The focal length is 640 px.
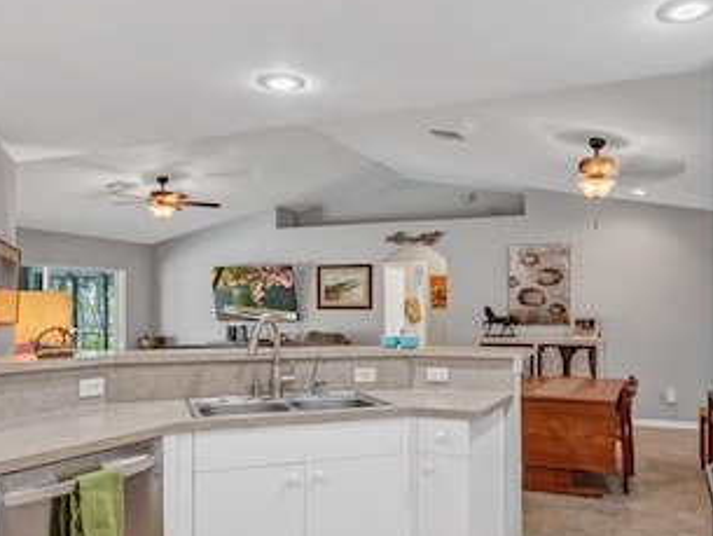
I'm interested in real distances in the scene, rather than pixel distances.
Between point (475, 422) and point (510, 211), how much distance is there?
5859 mm

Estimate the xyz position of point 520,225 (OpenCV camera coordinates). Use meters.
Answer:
(2.02, -0.48, 7.77)

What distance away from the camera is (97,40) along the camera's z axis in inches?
111

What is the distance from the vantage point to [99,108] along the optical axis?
3.72 m

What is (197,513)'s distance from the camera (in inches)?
88.3

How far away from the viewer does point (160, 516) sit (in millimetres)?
2173

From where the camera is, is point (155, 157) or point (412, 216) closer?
point (155, 157)

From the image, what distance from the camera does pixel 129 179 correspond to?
6.87 metres

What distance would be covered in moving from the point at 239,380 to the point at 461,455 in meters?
1.10

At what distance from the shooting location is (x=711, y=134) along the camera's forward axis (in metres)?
4.15

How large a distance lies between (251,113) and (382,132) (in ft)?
7.08

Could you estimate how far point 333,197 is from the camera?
931 centimetres

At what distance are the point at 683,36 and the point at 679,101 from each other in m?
1.19

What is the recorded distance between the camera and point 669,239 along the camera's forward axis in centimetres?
696

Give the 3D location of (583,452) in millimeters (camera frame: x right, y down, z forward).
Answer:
(1567, 1276, 4190)

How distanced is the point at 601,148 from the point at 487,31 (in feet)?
8.67

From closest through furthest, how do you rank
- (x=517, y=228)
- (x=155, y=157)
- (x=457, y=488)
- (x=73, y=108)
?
1. (x=457, y=488)
2. (x=73, y=108)
3. (x=155, y=157)
4. (x=517, y=228)

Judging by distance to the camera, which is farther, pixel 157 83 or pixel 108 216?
pixel 108 216

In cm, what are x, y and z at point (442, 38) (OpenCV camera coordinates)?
(37, -93, 273)

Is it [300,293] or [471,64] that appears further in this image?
[300,293]

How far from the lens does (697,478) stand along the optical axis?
4586 millimetres

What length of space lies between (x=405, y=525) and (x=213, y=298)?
7.55 m

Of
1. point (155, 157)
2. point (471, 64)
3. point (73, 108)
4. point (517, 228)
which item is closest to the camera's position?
point (471, 64)
